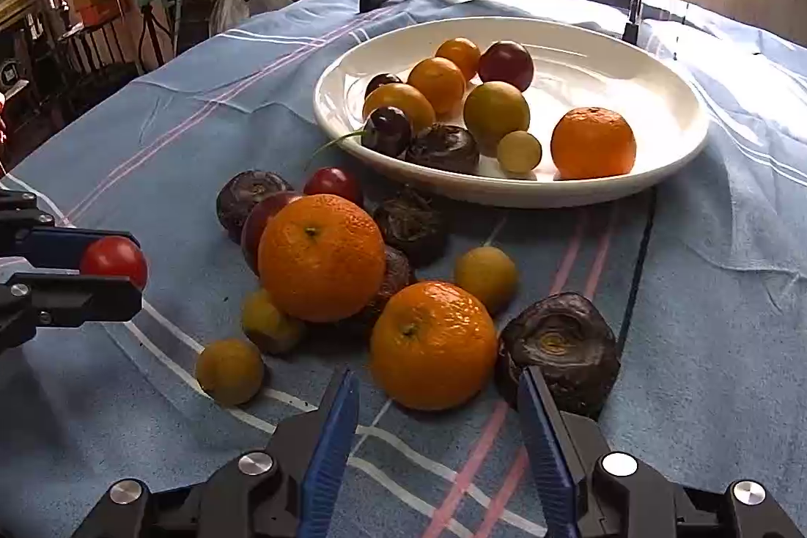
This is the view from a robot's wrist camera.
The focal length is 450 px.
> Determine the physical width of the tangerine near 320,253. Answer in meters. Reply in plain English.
My estimate is 0.043 metres.
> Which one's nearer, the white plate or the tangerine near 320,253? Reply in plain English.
The tangerine, by the look of it.
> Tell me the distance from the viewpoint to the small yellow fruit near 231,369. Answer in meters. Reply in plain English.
The depth is 0.144 metres.
